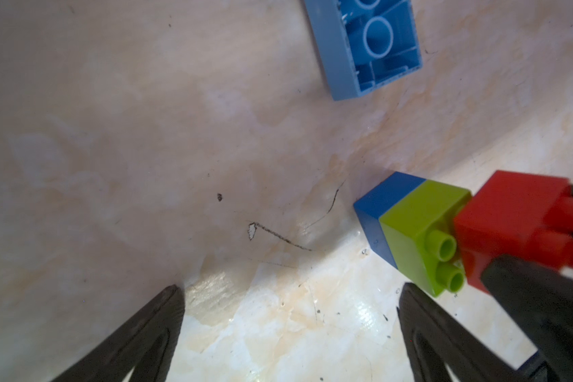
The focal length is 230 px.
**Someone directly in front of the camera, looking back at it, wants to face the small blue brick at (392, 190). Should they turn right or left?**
left

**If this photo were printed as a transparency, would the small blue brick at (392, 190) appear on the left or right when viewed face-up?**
right

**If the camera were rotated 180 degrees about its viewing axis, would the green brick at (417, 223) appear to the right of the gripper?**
no

